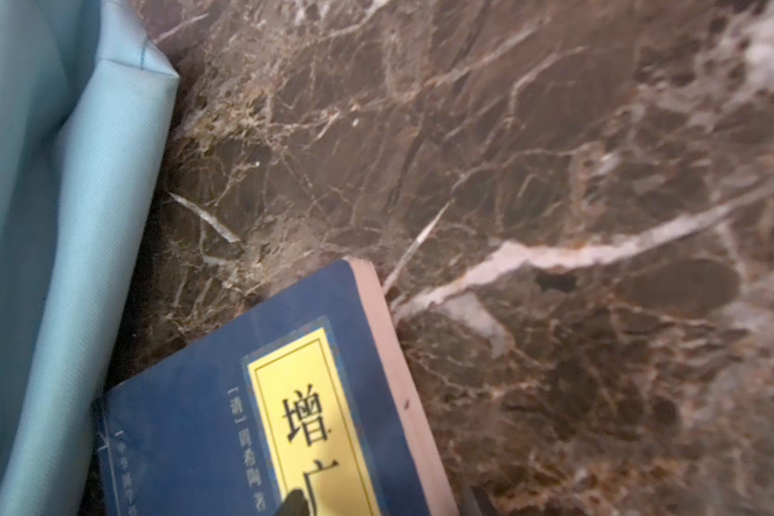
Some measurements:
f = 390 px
(1) In this picture, how far from the camera is the navy yellow-labelled book?
A. 110 mm B. 189 mm
Solution: A. 110 mm
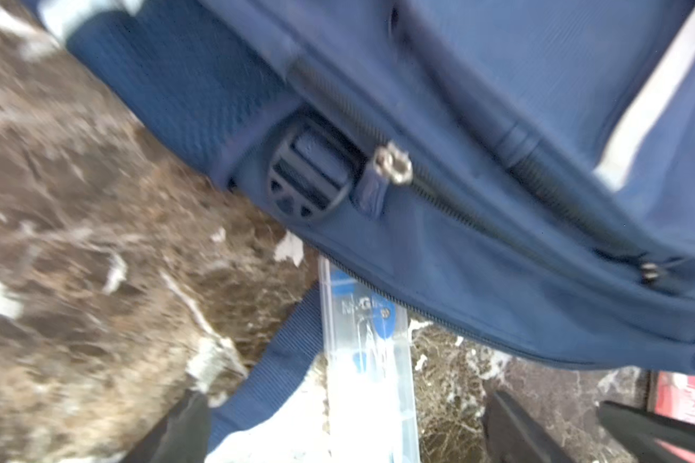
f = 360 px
(2) In this picture, how far from the camera is the bag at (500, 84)?
A. 109 mm B. 53 mm
Solution: A. 109 mm
